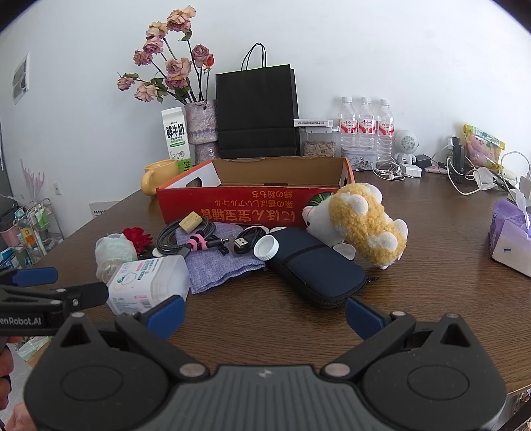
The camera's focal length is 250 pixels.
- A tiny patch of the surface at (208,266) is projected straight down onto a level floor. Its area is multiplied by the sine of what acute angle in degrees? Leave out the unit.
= 86
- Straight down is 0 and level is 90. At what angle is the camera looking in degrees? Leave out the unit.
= 66
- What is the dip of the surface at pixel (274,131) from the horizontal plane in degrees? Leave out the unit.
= 86
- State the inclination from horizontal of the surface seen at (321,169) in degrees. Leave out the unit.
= 88
